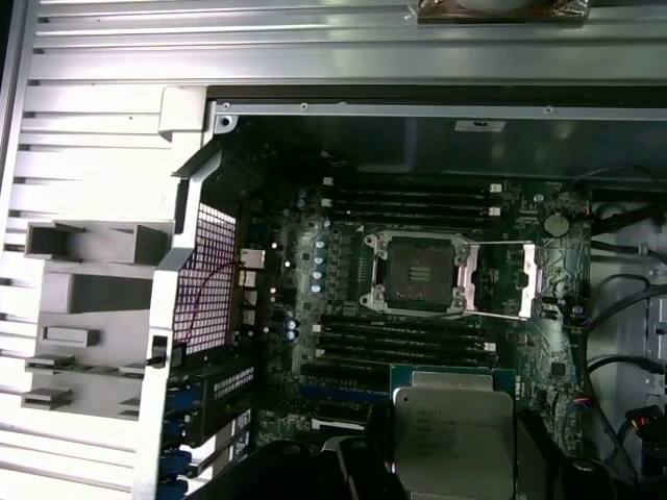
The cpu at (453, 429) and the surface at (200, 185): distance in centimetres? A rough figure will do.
20
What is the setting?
inside an open computer case
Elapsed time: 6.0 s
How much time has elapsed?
The elapsed time is 6.0 s.
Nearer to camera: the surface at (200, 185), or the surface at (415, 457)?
surface at (415, 457)
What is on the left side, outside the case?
a grey plastic part
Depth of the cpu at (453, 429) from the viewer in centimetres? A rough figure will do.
14
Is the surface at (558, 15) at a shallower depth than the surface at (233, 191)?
no
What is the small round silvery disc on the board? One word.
battery
